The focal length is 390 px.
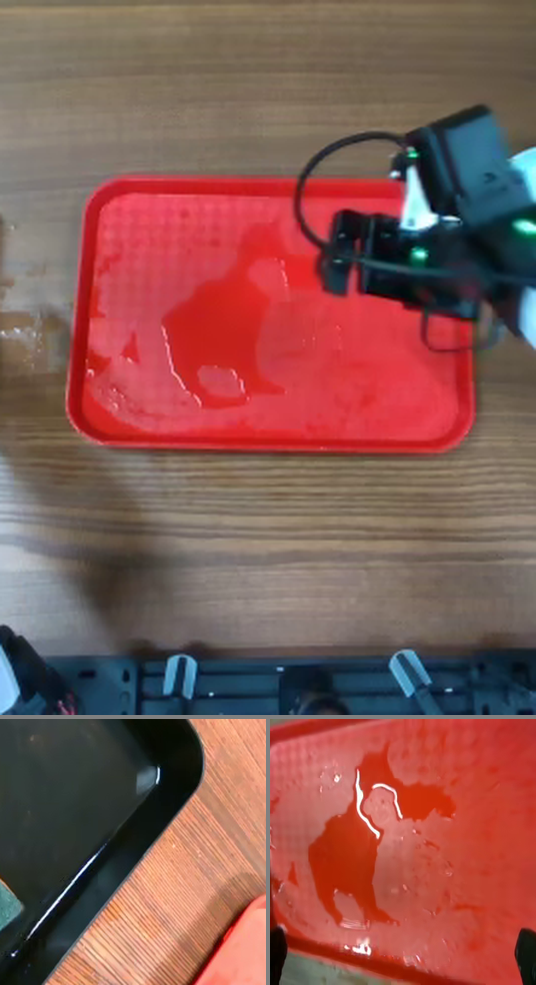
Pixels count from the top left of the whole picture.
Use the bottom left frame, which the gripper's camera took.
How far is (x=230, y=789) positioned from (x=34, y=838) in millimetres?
163

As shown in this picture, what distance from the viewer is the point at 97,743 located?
0.767ft

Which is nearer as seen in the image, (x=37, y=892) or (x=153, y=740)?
(x=37, y=892)

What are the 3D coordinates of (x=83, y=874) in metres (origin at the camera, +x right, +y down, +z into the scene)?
(-0.029, 0.013, 0.227)

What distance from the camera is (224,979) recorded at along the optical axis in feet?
0.975

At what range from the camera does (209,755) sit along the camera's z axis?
0.958 feet

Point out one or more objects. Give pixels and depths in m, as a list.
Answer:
- glossy black tray (114,741): 0.240 m

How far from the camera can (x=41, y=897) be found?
0.216m

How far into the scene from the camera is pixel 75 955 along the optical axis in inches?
9.17

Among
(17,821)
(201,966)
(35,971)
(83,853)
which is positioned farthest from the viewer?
(201,966)

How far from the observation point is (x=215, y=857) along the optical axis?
296 millimetres

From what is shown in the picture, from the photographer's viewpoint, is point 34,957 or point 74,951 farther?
point 74,951

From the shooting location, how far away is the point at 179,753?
238mm

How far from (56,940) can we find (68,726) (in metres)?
0.119

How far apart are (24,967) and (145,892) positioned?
0.096m

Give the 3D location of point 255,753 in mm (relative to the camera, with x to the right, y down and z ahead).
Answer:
(101, -81, 321)

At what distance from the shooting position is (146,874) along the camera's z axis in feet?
0.857

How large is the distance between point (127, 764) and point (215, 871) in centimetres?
10.9
